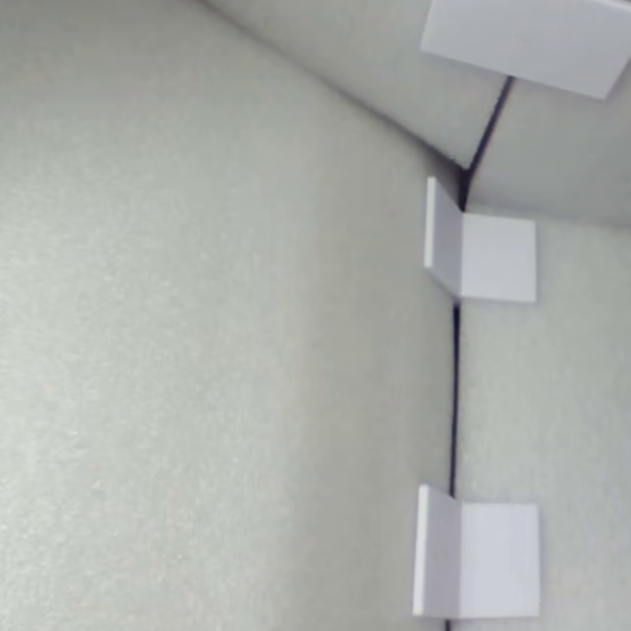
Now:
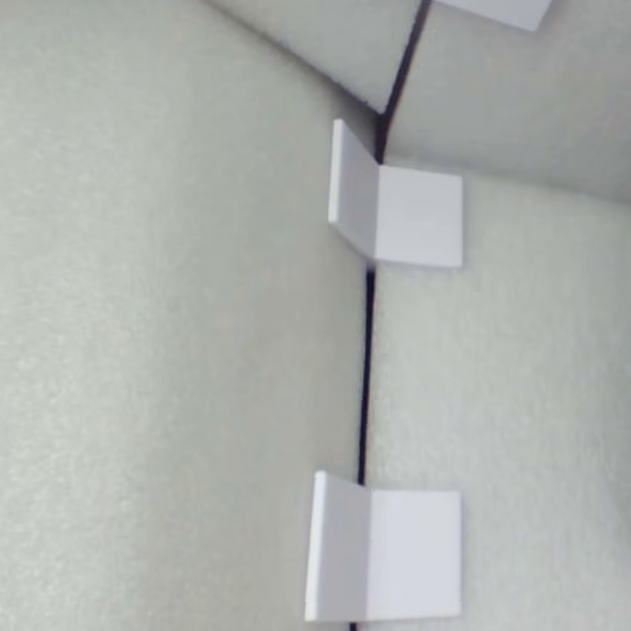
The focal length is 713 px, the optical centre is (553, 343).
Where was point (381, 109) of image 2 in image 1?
[466, 165]
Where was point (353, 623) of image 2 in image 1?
[448, 620]
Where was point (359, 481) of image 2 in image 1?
[451, 495]
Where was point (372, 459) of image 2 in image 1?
[461, 475]
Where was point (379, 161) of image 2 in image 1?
[462, 209]
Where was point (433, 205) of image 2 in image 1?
[510, 247]
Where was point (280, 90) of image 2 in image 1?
[384, 155]
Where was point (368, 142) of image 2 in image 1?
[453, 193]
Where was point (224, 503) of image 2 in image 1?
[354, 511]
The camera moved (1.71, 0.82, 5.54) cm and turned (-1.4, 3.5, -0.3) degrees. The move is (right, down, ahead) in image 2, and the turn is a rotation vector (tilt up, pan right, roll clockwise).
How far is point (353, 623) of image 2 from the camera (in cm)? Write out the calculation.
Match in image 1: (448, 620)
Lens distortion: small
With the camera's turn undone = (448, 620) rotated by (1.4, -3.5, 0.3) degrees = (403, 602)
Parallax in x = 403 − 353 = 50 px
Pixels from centre = 403 − 553 = -150 px
Depth = (focal length × move right − pixels from centre × move ahead) ÷ parallax = (713 × 1.71 − (-150) × 5.54) ÷ 50 = (1219.23 − (-831)) ÷ 50 = 2050.23 ÷ 50 = 41.0 cm
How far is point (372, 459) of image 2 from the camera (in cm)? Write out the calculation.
Match in image 1: (461, 475)
Lens distortion: small
With the camera's turn undone = (461, 475) rotated by (1.4, -3.5, 0.3) degrees = (416, 458)
Parallax in x = 416 − 372 = 44 px
Pixels from centre = 416 − 553 = -137 px
Depth = (focal length × move right − pixels from centre × move ahead) ÷ parallax = (713 × 1.71 − (-137) × 5.54) ÷ 44 = (1219.23 − (-758.98)) ÷ 44 = 1978.21 ÷ 44 = 45.0 cm
